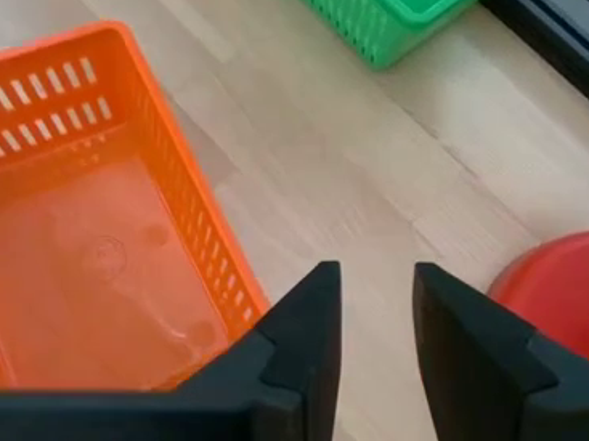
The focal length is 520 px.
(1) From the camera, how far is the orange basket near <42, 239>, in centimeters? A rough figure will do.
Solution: approx. 25 centimeters
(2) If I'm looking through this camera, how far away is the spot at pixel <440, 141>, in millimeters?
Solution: approx. 284 millimeters
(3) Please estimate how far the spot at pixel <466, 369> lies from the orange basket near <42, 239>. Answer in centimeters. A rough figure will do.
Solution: approx. 22 centimeters
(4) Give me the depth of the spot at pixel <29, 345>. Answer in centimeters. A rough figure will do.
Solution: approx. 23 centimeters
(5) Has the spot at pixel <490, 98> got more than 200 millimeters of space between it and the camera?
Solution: yep
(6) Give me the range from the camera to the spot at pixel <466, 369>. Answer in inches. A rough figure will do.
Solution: approx. 3 inches
